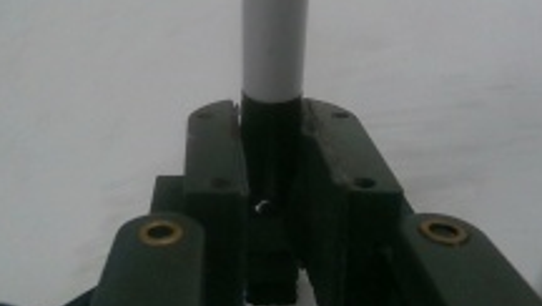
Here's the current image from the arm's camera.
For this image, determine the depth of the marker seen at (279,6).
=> around 0.082 metres
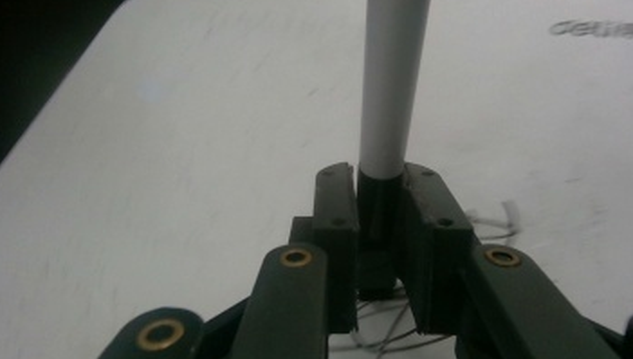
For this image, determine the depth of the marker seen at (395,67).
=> around 0.077 metres
